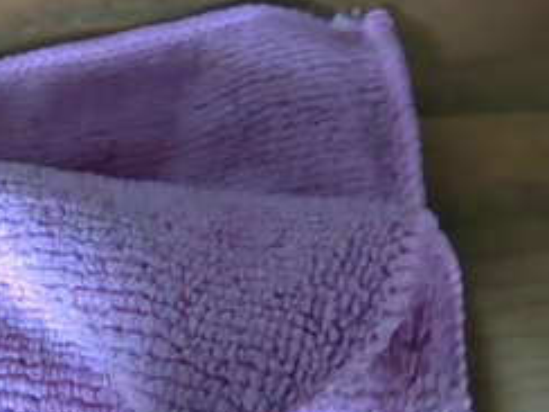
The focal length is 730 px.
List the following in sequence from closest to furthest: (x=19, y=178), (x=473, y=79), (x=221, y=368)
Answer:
(x=221, y=368) → (x=19, y=178) → (x=473, y=79)

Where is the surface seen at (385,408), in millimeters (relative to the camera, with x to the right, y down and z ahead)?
(18, 34, 126)

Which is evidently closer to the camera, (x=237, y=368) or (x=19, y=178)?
(x=237, y=368)

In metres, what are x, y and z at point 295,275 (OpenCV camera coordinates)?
(0.003, 0.010, 0.103)

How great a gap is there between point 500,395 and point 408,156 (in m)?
0.05

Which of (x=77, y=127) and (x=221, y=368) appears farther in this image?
(x=77, y=127)

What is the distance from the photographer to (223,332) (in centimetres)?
9.4

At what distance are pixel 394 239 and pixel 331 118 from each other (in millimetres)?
39

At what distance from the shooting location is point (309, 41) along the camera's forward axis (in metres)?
0.14

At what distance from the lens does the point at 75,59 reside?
15.3cm

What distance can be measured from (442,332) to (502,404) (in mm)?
23

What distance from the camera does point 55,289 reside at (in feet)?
0.35

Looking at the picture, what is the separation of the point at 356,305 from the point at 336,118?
0.159 ft

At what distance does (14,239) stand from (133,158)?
4.4 centimetres

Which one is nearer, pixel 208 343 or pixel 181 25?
pixel 208 343

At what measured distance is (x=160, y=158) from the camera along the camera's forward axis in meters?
0.15

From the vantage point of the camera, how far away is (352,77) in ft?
0.46

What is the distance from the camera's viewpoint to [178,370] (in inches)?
3.57

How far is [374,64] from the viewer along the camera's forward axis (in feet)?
0.46

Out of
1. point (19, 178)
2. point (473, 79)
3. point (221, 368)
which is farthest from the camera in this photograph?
point (473, 79)

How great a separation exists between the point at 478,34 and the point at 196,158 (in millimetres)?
58

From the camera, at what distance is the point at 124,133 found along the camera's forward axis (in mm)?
152

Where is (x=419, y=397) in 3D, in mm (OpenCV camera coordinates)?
(24, 33, 128)
